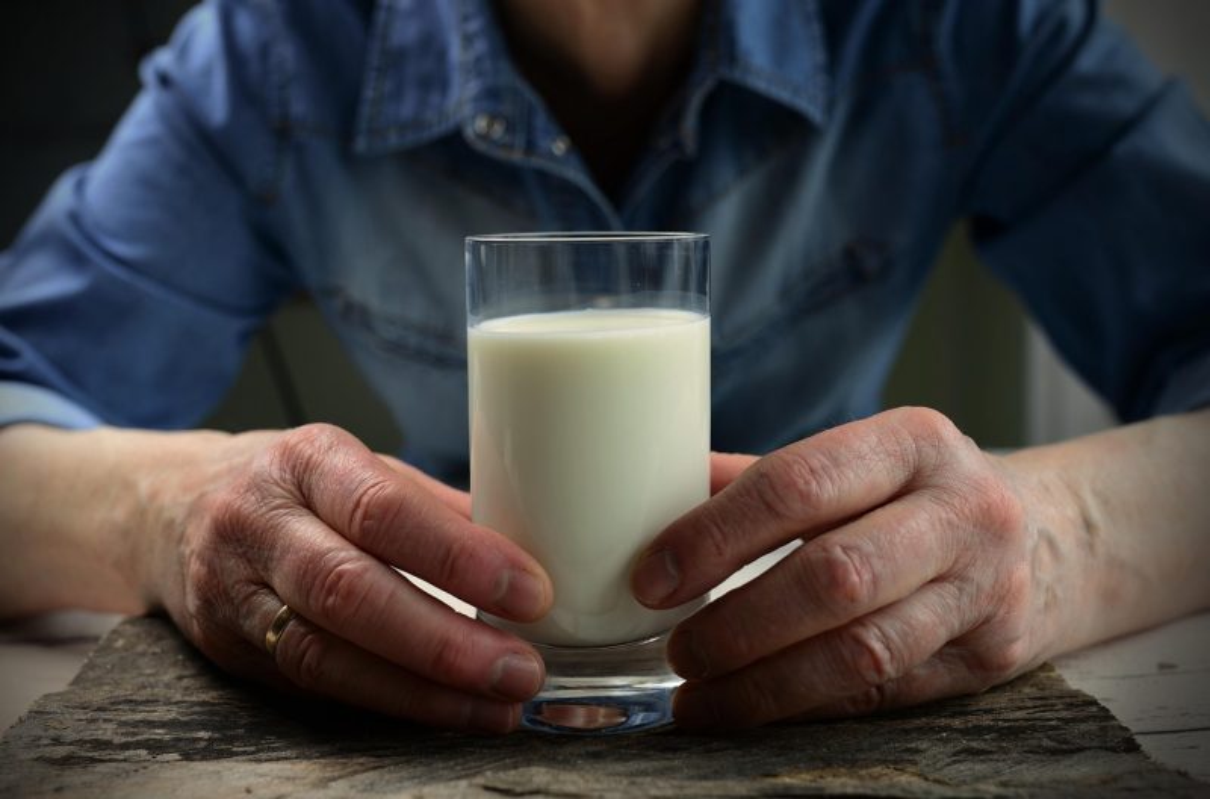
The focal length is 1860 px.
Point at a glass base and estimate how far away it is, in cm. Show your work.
Location: (604, 689)
Endpoints: (525, 704), (682, 680)
Span in the image = √((682 - 525)² + (704 - 680)²) = 159 px
Actual span ≈ 4.5 cm
Distance = focal length · actual span / span in the image = 1860 · 4.5 / 159 = 52.6 cm
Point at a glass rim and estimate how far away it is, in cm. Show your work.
Location: (587, 236)
Endpoints: (466, 239), (708, 233)
Span in the image = √((708 - 466)² + (239 - 233)²) = 242 px
Actual span ≈ 6.7 cm
Distance = focal length · actual span / span in the image = 1860 · 6.7 / 242 = 51.5 cm
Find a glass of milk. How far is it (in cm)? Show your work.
Location: (589, 447)
Endpoints: (584, 233), (598, 733)
Span in the image = √((598 - 584)² + (733 - 233)²) = 500 px
Actual span ≈ 13.8 cm
Distance = focal length · actual span / span in the image = 1860 · 13.8 / 500 = 51.3 cm
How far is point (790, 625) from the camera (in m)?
0.50
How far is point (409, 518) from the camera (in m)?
0.50
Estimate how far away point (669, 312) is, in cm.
52.2
